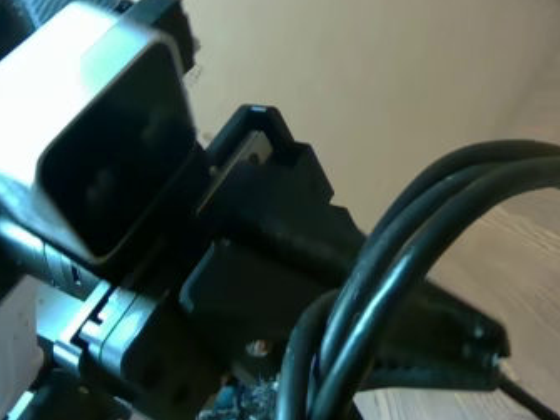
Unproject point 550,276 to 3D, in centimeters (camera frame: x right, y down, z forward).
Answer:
(32.3, 8.0, 62.5)

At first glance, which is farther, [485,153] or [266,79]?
[266,79]

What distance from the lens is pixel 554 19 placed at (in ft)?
3.195

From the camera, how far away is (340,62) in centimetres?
99.5

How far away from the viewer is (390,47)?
3.243 ft

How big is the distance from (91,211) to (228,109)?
90.4 cm

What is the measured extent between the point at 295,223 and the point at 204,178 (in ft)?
0.105

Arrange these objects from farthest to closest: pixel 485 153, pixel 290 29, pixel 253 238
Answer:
pixel 290 29, pixel 253 238, pixel 485 153

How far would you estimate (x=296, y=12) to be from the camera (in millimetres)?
982

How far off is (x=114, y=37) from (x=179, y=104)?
24 millimetres

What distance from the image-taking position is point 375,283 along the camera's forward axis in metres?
0.082

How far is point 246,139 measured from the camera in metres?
0.184

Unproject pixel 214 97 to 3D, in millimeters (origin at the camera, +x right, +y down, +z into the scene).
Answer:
(-118, -206, 1008)

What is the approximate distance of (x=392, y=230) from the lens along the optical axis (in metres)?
0.086

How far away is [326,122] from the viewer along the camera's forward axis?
1.013m

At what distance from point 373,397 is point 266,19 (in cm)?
68.1

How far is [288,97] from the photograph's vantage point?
3.301ft

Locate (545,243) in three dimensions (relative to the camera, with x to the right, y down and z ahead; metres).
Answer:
(0.339, 0.042, 0.669)

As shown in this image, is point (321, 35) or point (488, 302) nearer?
point (488, 302)

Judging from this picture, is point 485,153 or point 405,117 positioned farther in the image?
point 405,117

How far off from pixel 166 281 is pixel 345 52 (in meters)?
0.908

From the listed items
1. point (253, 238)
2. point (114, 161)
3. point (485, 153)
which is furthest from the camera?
point (253, 238)
